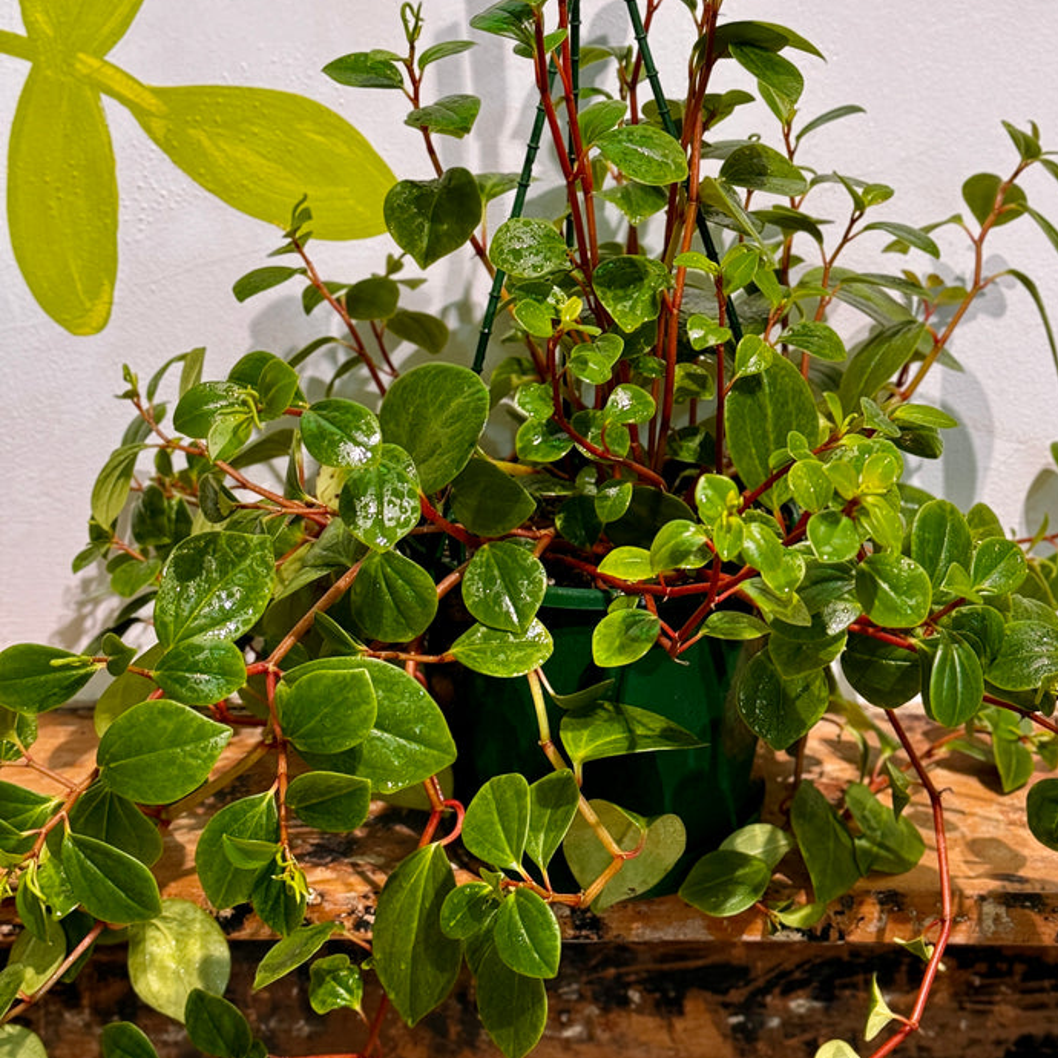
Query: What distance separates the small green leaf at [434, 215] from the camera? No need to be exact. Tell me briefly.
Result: Maybe 715 millimetres.
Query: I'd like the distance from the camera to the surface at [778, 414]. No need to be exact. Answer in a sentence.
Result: The depth is 686 millimetres.
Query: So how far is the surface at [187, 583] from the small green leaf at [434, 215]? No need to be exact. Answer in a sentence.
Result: The distance is about 185 millimetres.
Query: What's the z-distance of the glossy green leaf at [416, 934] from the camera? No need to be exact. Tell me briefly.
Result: Looks like 666 millimetres.
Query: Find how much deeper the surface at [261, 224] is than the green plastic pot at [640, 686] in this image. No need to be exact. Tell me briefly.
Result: 204 millimetres more distance.
